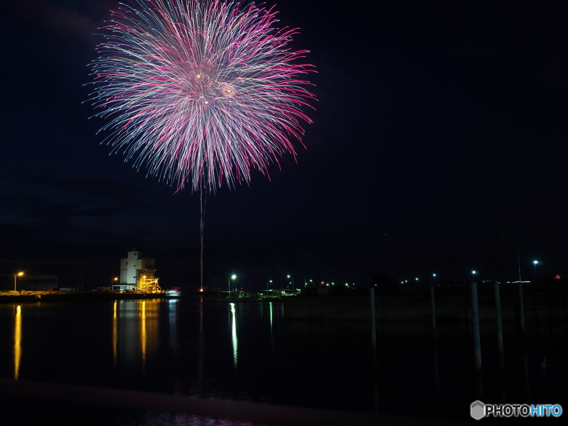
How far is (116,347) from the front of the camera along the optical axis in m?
29.9

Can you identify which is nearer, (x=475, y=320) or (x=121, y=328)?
(x=475, y=320)

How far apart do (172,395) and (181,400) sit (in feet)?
7.16

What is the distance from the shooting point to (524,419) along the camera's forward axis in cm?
1323

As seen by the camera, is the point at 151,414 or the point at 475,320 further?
the point at 475,320

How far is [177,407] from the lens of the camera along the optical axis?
12867 mm

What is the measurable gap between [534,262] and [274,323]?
4011cm

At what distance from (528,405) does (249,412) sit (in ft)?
29.8

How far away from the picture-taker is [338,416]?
465 inches

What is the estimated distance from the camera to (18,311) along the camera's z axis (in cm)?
6875

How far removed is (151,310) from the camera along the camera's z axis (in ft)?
257

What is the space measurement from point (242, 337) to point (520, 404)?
78.0 feet

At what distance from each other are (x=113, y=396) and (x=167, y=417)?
8.52ft

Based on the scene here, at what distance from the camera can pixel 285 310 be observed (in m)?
44.3

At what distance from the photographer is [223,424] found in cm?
1153

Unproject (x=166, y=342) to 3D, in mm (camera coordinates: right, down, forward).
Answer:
(-8254, 9070, 32906)

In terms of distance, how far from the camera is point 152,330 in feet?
139

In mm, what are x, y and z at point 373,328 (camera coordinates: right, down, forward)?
(3999, 5171, 21109)

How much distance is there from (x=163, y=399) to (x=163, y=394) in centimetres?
91

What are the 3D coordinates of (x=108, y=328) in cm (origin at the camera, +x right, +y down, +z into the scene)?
(-1639, 1083, 4400)

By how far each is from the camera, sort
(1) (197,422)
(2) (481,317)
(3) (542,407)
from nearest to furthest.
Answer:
(1) (197,422) → (3) (542,407) → (2) (481,317)

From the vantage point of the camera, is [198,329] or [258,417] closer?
[258,417]

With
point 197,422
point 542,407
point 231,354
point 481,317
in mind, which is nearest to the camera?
point 197,422
